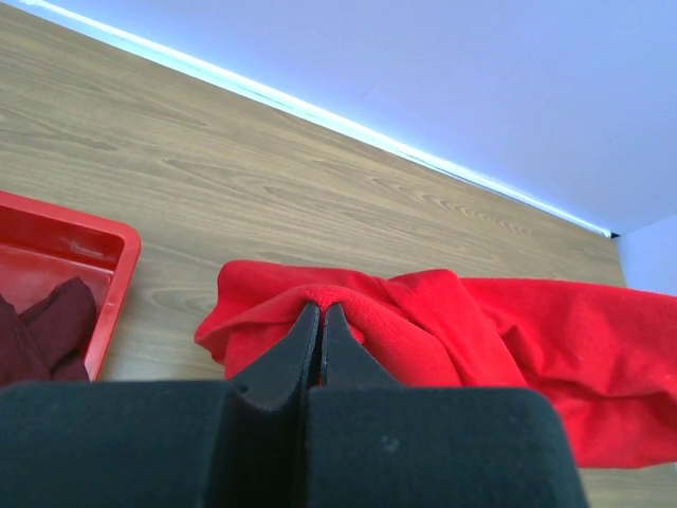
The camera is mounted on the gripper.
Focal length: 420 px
Input: Which has more distance from the camera: the surface at (499, 275) or the surface at (131, 39)?
Output: surface at (499, 275)
Input: Which is farther away in this picture, the surface at (624, 166) or the surface at (306, 156)?
Output: surface at (624, 166)
Input: Measure the straight-line distance from the surface at (239, 123) to the surface at (468, 105). (Unit: cm) Digits only.
Output: 33.3
Input: For the log: distance between the surface at (306, 156) and the surface at (138, 20) (cm)? Digits only.
Output: 27.0
Input: Out of the surface at (138, 20) and the surface at (468, 105), which one is the farther away?
Output: surface at (468, 105)
Input: I'd like the distance from the camera to the surface at (239, 123). (Unit: cm) Digits only.
Output: 56.1
